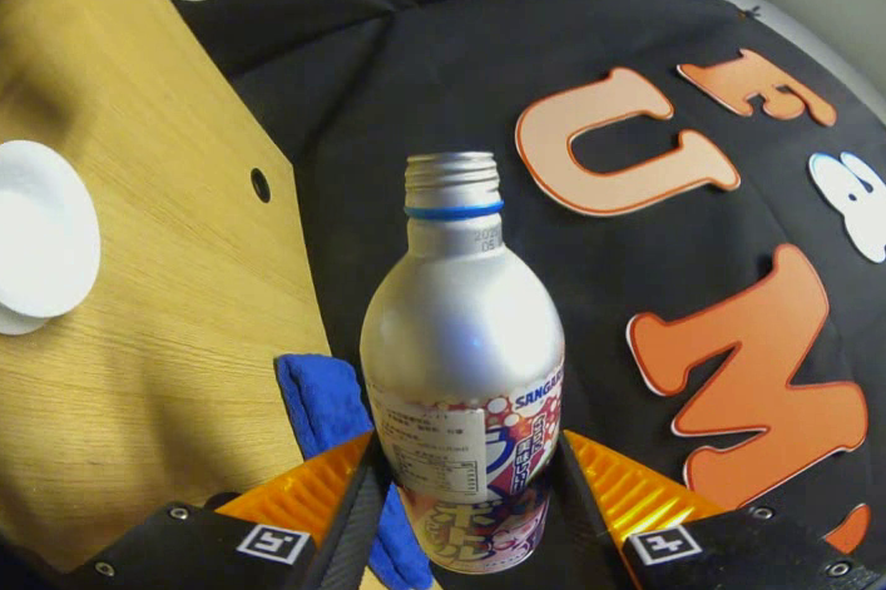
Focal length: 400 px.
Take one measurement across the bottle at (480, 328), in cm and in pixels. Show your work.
Physical span ≈ 5.2 cm
Edge pixels: (362, 328), (560, 328)
Apparent span = 560 − 362 = 198 px
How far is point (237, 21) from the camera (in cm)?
52.9
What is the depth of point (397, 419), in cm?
9.8
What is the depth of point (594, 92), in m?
0.509
